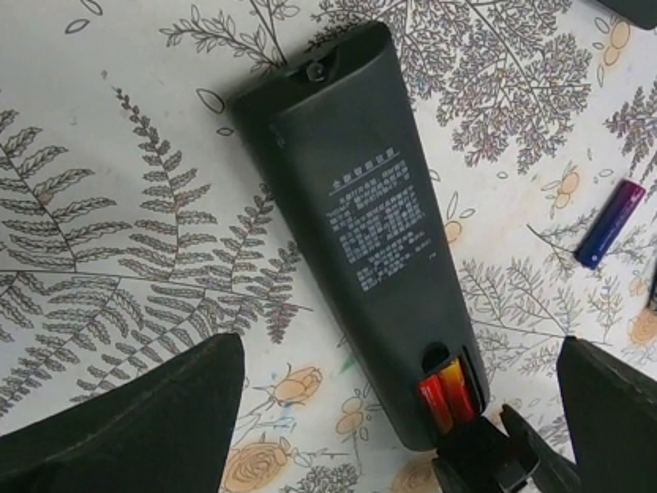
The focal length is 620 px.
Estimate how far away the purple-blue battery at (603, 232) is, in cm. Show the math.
True span: about 4.3 cm
Edges: (582, 265), (636, 183)
Apparent span = sqrt((636 - 582)^2 + (265 - 183)^2) = 98 px
Depth = focal length * true span / apparent span = 620 * 4.3 / 98 = 27.2 cm
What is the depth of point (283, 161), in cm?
16.0
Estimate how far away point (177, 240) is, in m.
0.172
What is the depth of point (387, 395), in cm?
24.0
